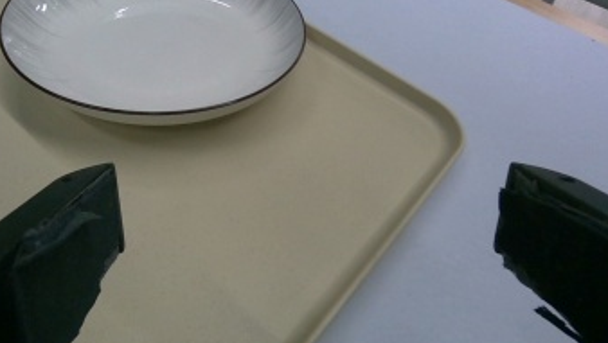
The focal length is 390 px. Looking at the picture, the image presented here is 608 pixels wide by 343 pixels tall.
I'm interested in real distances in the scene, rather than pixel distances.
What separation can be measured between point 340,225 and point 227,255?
59 millimetres

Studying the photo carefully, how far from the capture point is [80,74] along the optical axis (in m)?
0.232

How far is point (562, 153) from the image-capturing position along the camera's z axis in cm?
27.6

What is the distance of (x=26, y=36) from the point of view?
215mm

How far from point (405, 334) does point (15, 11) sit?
10.81 inches

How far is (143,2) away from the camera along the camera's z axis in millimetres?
278

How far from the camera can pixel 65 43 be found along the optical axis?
238 millimetres

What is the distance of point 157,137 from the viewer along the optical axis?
21.4 cm

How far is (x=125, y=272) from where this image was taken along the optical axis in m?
0.166

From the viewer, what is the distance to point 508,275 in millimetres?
204

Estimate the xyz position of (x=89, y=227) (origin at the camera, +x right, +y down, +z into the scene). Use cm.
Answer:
(-4.1, 1.1, 7.1)

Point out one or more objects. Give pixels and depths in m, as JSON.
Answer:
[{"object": "plate", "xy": [150, 27], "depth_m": 0.268}]

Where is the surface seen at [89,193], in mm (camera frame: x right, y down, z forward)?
(-41, 4, 72)

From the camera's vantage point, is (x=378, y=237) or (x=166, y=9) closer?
(x=378, y=237)

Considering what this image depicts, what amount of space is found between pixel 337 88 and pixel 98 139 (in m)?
0.154

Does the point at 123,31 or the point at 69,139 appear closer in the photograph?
the point at 69,139

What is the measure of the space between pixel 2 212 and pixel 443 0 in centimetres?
40.4
